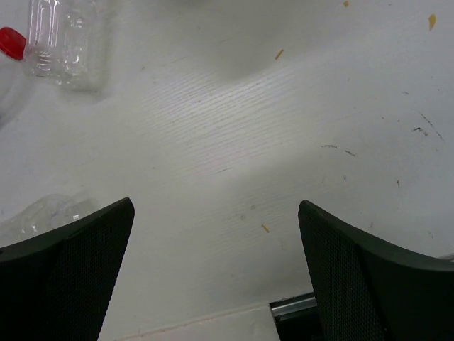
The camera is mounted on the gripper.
Aligning the TCP with the red cap at column 10, row 42 requires a shift to the left.
The scene depth at the unlabelled bottle at column 64, row 39 is 32.7 cm.
With respect to the fingers, the unlabelled bottle at column 64, row 39 is located on the left.
Along the gripper's pointing direction, the red cap at column 10, row 42 lies ahead of the fingertips by 21.3 cm.
